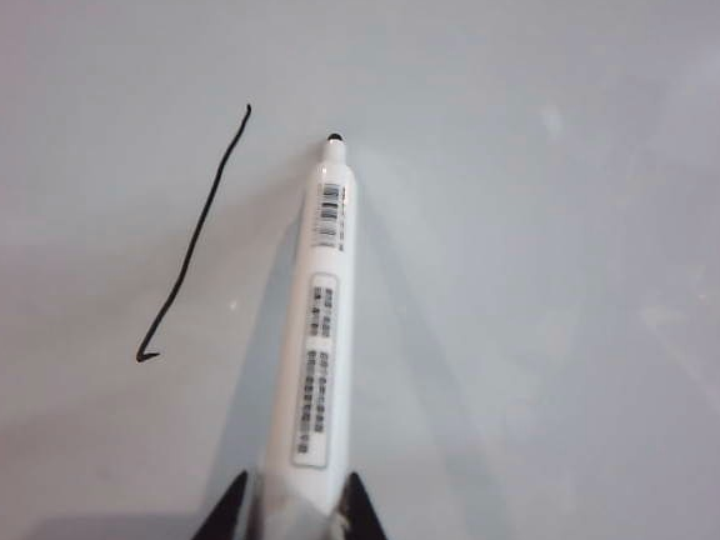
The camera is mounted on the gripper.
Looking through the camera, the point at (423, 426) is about 7.7 inches away.
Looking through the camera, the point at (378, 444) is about 7.9 inches away.
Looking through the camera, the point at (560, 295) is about 6.9 inches away.
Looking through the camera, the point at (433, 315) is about 7.3 inches away.
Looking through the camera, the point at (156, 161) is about 7.7 inches away.
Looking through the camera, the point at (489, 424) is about 7.4 inches away.
